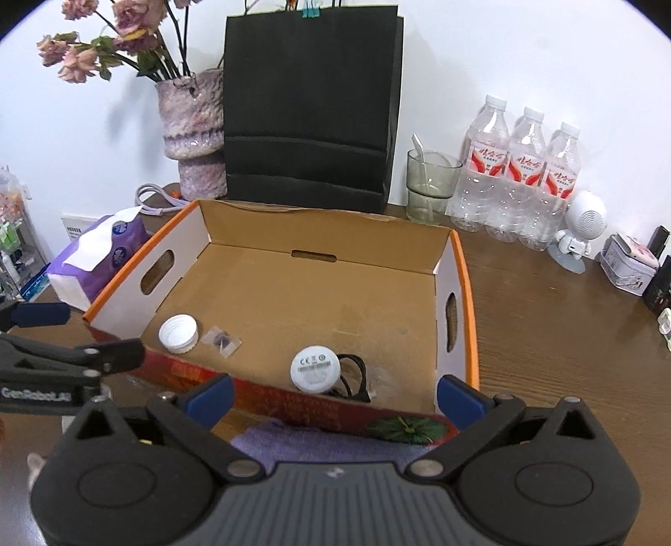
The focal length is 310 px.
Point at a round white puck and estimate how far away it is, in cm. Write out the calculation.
Location: (315, 368)
Opposite edges: (289, 369), (341, 369)
Apparent span = 341 - 289 = 52 px
True span ≈ 4.1 cm
Distance from the camera = focal length · true span / apparent span = 310 · 4.1 / 52 = 24.4 cm
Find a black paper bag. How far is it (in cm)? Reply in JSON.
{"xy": [310, 105], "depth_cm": 35.3}
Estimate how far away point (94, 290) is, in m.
0.292
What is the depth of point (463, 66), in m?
0.335
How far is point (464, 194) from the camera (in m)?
0.432
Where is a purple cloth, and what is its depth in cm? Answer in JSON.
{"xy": [327, 443], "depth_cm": 20.9}
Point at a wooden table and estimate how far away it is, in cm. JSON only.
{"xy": [566, 336], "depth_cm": 31.3}
